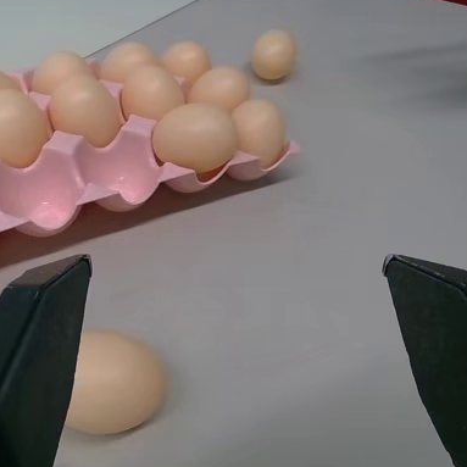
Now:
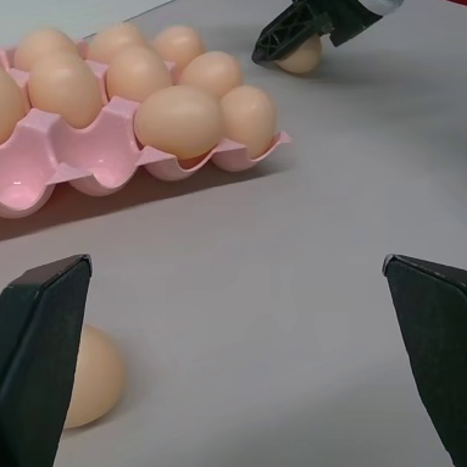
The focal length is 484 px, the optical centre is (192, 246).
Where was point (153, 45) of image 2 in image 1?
[162, 62]
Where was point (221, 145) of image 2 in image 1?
[235, 158]
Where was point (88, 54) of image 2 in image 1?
[101, 73]
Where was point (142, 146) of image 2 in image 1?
[161, 163]
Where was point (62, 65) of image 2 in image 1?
[81, 88]
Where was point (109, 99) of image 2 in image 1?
[126, 117]
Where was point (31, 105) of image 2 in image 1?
[53, 127]
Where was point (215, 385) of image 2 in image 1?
[244, 386]
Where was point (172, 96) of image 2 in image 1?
[188, 114]
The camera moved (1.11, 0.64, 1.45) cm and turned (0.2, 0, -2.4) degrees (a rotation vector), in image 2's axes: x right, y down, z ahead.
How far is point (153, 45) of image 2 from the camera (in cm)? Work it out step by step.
In image 1: (162, 62)
Lens distortion: small
Corrected for the turn = (162, 62) rotated by (-0.2, 0, 2.4) degrees = (170, 63)
Shift in y = 63 - 45 = 18 px
Pixels from centre = 63 - 246 = -183 px
Depth = (focal length * move down - pixels from centre * move ahead) / shift = (484 * 0.64 - (-183) * 1.45) / 18 = (309.76 - (-265.35)) / 18 = 575.11 / 18 = 32.0 cm
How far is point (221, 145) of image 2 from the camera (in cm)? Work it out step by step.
In image 1: (235, 158)
Lens distortion: small
Corrected for the turn = (235, 158) rotated by (-0.2, 0, 2.4) degrees = (239, 162)
Shift in x = 239 - 221 = 18 px
Pixels from centre = 239 - 192 = 47 px
Depth = (focal length * move right - pixels from centre * move ahead) / shift = (484 * 1.11 - 47 * 1.45) / 18 = (537.24 - 68.15) / 18 = 469.09 / 18 = 26.1 cm
